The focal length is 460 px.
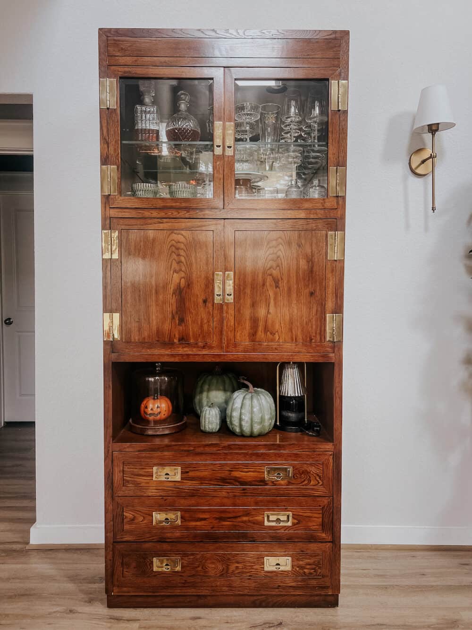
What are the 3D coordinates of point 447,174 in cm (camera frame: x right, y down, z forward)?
(106, -70, 229)

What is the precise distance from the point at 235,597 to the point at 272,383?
0.91 m

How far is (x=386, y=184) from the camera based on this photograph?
90.1 inches

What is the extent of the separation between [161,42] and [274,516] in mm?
1896

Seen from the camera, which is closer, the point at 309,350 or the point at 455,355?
the point at 309,350

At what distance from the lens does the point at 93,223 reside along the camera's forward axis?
228cm

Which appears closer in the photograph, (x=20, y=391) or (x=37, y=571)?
(x=37, y=571)

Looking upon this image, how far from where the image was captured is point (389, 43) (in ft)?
7.32

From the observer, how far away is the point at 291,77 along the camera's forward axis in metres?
1.77

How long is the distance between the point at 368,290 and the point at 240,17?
1461 millimetres

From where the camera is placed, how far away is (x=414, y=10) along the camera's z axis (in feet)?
7.29

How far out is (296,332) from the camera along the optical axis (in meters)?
1.84

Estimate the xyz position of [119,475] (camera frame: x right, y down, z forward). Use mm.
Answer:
(-463, 636, 1827)

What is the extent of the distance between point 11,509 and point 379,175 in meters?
2.74

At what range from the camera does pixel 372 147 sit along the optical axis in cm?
227

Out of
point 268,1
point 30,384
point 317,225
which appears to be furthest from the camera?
point 30,384

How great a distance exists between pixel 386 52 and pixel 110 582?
268 cm

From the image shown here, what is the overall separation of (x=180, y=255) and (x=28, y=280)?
3.14 metres

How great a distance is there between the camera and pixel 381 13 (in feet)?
7.29

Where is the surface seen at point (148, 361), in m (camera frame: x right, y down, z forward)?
(-0.37, 0.20, 1.94)

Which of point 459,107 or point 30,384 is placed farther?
point 30,384

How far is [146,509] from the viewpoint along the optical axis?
183cm

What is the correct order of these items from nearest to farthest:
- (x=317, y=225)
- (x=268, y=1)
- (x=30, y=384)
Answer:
(x=317, y=225)
(x=268, y=1)
(x=30, y=384)
